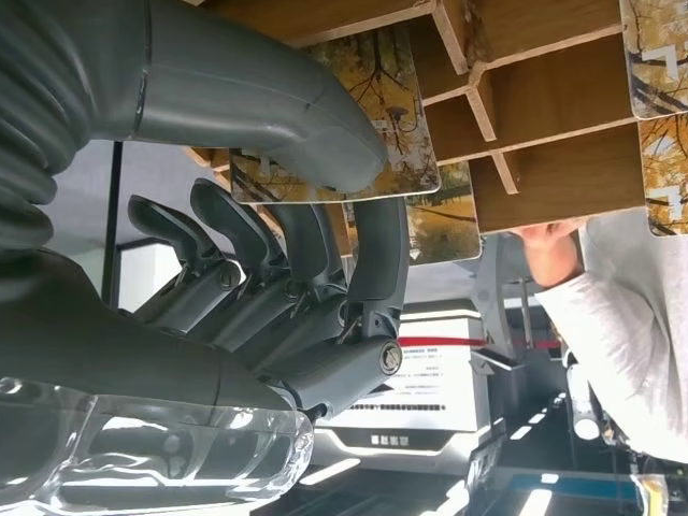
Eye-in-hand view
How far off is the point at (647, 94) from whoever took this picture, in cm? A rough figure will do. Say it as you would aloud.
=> eleven centimetres
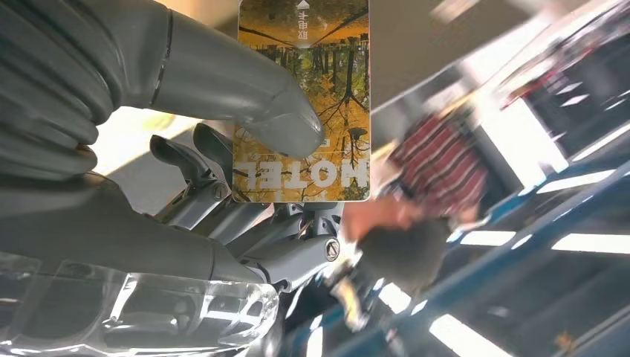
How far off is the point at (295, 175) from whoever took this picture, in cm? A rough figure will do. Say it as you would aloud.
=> thirteen centimetres
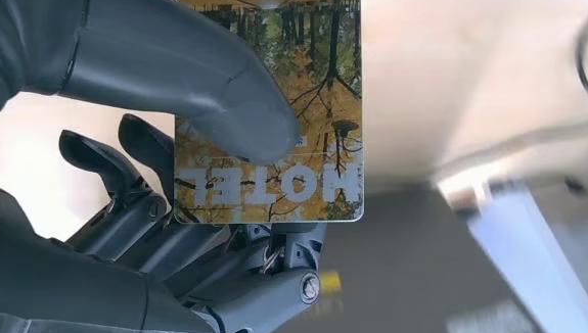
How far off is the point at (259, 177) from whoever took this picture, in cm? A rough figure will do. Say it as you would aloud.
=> thirteen centimetres
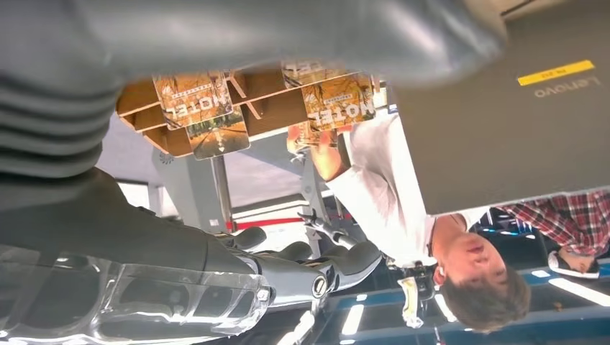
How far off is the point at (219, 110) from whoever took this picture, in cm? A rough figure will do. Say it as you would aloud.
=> twenty-two centimetres
